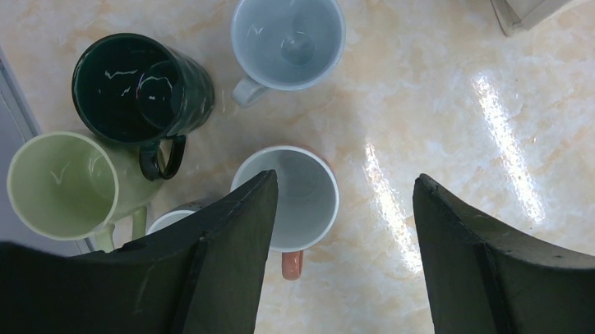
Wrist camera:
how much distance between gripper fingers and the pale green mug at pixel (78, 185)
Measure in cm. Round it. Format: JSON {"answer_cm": 31}
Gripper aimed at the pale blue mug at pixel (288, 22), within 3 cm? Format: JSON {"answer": false}
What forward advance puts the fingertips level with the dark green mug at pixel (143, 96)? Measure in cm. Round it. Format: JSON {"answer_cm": 18}
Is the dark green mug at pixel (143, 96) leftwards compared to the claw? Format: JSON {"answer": true}
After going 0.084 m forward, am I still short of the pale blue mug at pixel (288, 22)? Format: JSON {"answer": true}
